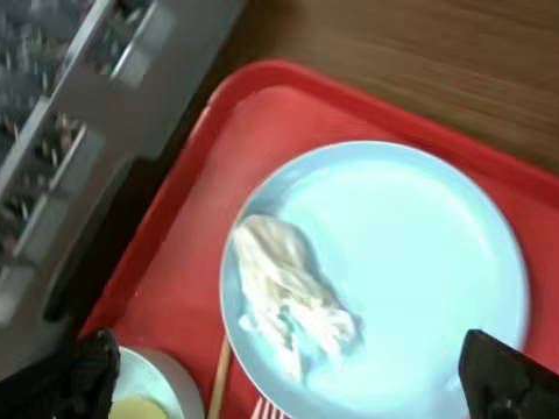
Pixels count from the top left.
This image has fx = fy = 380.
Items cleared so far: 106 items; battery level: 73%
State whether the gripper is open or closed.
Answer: Open
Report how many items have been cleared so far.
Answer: 106 items
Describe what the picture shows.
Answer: A light blue plate with a crumpled white tissue sits on a red tray on a wooden surface, beside a cup, a fork and a grey rack, with dark gripper fingertips at the lower edges.
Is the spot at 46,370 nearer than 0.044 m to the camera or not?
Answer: No
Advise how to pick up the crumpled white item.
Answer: Pinch it gently from above
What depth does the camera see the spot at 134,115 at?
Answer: 0.271 m
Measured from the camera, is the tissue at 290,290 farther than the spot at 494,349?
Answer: Yes
